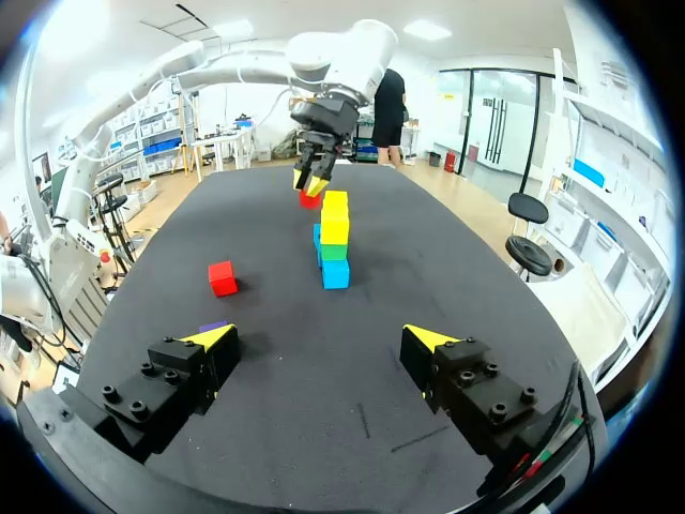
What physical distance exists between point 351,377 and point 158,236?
434 mm

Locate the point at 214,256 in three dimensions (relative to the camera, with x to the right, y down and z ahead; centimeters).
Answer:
(-17.8, 1.1, 32.5)

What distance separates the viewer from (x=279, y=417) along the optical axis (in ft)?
0.49

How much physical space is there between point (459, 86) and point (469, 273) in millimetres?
4921

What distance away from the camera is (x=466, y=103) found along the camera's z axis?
10.191ft

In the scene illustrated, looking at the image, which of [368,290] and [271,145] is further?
[271,145]

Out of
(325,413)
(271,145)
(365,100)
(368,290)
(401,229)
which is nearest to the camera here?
(325,413)

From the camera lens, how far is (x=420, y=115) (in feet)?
12.82

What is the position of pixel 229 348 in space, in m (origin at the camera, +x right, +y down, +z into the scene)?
(-0.044, 0.044, 0.087)

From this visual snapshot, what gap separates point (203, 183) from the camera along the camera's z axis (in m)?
0.61

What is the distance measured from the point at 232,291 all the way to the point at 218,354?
200 millimetres

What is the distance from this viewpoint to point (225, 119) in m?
3.40

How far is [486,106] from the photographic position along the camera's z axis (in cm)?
270.5

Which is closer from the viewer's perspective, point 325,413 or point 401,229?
point 325,413

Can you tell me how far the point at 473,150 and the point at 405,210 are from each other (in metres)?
4.33

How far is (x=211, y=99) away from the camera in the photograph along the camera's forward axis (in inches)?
123.19

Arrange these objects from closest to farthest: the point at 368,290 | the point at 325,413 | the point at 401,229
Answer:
the point at 325,413 < the point at 368,290 < the point at 401,229

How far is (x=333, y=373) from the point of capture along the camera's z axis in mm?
190

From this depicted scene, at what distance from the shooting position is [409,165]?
12.943 ft

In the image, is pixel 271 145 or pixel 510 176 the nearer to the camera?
pixel 510 176

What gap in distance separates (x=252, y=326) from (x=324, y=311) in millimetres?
84

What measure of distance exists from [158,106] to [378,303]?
16.379ft

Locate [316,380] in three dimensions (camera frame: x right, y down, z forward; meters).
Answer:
(-0.011, 0.121, 0.183)
